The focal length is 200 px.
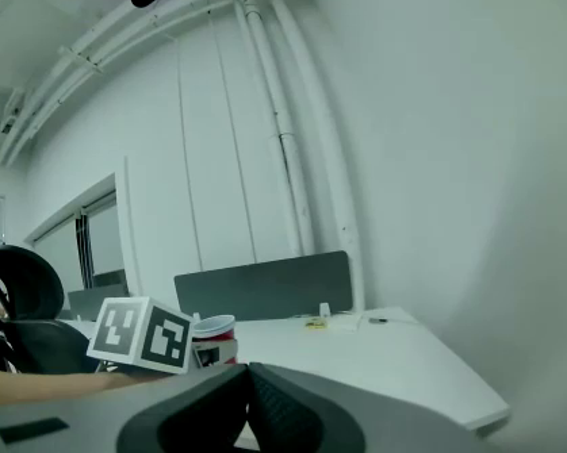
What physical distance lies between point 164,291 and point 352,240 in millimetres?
1048

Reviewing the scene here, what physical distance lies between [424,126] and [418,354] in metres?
1.02

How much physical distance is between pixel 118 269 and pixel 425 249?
2.03 meters

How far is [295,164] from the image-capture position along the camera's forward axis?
938 millimetres

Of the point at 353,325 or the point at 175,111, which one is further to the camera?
the point at 175,111

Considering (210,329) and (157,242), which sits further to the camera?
(157,242)

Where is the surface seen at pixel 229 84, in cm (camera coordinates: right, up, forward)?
(-28.6, 84.5, 110.4)

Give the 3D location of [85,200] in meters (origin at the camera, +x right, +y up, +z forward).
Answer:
(-1.668, 0.307, 1.324)

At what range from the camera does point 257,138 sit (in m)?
1.04

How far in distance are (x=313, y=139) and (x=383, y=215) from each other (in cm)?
48.4

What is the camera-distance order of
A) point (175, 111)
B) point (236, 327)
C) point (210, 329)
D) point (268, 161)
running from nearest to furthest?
point (210, 329), point (236, 327), point (268, 161), point (175, 111)

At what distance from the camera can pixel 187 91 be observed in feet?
3.78

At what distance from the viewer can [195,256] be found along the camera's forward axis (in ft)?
3.39

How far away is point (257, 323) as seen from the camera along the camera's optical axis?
80.9 centimetres

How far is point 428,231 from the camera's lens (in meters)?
0.88

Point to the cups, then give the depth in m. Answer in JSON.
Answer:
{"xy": [211, 334], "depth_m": 0.273}

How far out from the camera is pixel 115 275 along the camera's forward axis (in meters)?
1.31

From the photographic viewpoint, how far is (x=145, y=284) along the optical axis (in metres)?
1.06
